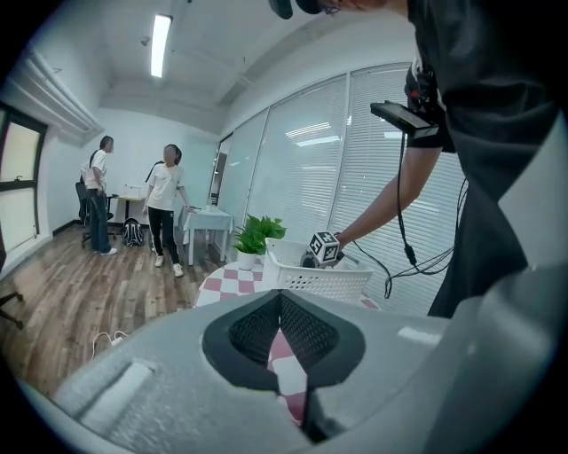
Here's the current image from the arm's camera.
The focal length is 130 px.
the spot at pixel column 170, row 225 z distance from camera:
146 cm.
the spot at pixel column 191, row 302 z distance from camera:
108 cm.
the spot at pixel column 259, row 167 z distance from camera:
155 cm.
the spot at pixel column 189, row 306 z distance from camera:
103 cm.
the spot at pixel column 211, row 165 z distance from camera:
296 cm.
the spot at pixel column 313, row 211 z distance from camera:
100 cm.
